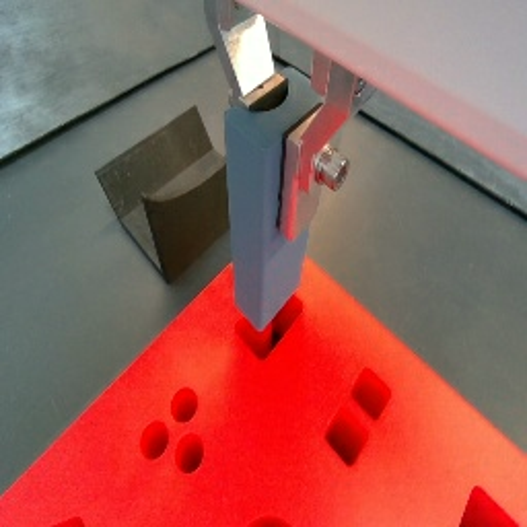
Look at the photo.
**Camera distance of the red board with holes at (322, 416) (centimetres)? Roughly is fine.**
Approximately 18 cm.

